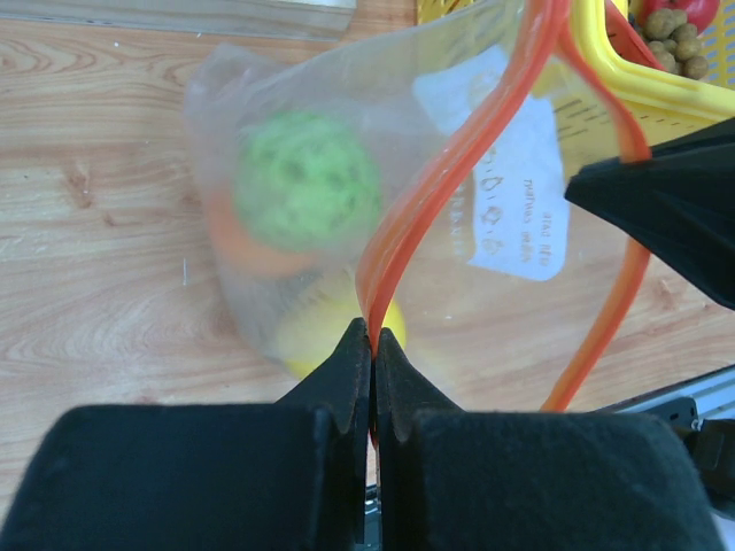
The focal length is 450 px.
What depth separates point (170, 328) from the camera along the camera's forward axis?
0.35 meters

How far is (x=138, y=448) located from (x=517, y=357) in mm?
479

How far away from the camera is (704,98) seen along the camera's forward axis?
234mm

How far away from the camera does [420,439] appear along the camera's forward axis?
3.5 cm

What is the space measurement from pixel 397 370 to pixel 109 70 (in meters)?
0.37

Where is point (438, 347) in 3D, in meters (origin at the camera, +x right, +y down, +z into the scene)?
(0.062, 0.066, 0.440)

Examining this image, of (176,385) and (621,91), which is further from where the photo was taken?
(176,385)

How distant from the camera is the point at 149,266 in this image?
0.35 metres

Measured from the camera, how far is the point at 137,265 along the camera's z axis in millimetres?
345

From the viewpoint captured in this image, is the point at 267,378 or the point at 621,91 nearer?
the point at 621,91

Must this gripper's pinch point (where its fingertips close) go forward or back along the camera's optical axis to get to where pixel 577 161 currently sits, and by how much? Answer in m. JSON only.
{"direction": "forward", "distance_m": 0.043}

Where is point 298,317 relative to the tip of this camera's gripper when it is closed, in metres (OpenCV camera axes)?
(-0.058, 0.011, 0.195)

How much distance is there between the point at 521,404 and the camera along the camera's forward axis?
0.47 meters

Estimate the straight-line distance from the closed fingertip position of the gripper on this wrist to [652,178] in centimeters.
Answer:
11.9

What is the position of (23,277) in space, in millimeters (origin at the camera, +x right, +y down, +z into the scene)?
(-251, -2, 317)

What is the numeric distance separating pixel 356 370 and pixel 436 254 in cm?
35.3

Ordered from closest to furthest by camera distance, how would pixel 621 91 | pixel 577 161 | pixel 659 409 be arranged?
pixel 577 161 < pixel 621 91 < pixel 659 409

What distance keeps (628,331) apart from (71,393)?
574 millimetres

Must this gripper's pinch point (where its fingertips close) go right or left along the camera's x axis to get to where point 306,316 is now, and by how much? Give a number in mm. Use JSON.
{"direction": "left", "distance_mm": 51}

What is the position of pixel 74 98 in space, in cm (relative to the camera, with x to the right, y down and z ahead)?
(-22.7, -13.7, 33.4)

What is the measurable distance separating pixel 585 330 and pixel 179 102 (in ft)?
1.56

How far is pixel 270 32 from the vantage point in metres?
0.39

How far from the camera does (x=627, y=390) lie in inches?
21.07

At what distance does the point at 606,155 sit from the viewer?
183 millimetres

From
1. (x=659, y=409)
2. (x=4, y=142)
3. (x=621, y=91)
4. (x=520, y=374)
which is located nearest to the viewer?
(x=621, y=91)

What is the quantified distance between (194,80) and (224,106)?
35 mm
